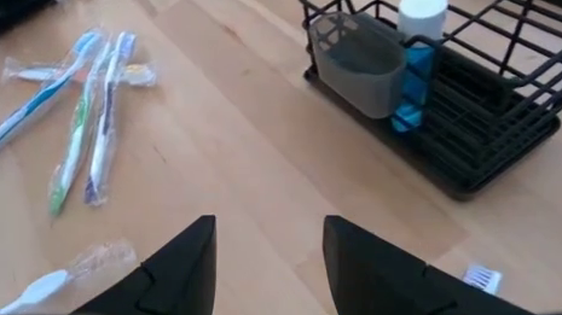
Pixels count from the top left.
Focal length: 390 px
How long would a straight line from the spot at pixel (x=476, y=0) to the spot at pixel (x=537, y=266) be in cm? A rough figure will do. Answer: 23 centimetres.
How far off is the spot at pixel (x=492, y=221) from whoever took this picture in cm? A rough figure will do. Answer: 24 centimetres.
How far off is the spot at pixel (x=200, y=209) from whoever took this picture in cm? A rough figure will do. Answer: 28 centimetres.
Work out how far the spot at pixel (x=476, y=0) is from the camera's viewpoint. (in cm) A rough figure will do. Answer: 35 centimetres.
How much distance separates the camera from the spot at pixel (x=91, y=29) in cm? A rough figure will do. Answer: 43 centimetres.
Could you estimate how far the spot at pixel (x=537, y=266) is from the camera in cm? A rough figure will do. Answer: 22 centimetres.
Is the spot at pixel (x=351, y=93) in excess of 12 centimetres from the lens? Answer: Yes.
